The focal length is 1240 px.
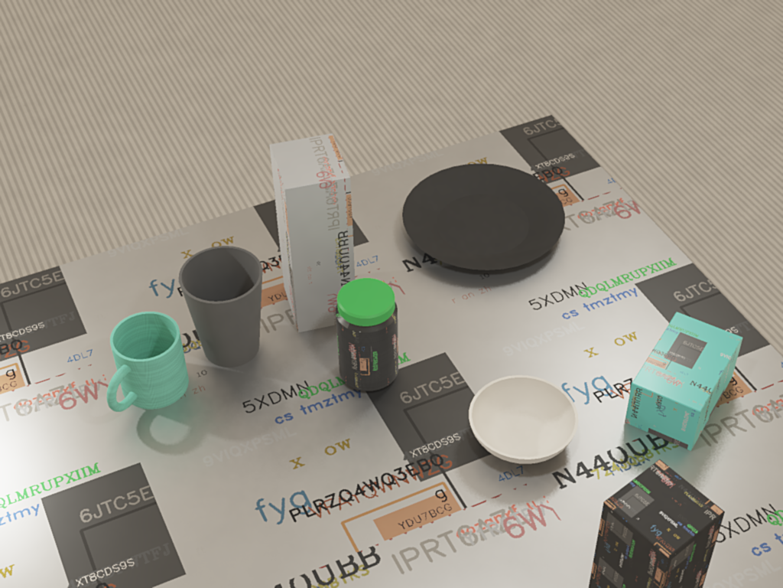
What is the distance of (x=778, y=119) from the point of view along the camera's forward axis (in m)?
3.220

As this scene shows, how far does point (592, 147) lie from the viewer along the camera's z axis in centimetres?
314.8

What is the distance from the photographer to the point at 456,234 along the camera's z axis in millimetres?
1517

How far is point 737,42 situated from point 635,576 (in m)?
2.741

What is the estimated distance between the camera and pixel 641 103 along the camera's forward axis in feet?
10.754

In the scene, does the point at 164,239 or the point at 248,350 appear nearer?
the point at 248,350

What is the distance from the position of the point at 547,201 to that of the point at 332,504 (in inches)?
20.11

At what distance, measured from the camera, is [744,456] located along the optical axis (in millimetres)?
1274

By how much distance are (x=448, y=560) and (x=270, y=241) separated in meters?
0.501

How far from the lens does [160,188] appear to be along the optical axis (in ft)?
10.020

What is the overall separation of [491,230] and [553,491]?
39.1 cm

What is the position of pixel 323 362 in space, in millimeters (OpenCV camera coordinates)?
(-75, 76, 1375)

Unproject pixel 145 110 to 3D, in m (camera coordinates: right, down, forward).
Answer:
(-0.650, -0.484, 3.286)

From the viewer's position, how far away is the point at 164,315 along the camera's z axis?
52.16 inches

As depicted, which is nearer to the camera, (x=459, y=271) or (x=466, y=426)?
(x=466, y=426)

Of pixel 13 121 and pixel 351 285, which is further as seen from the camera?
pixel 13 121

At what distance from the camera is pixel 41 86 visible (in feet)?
11.057
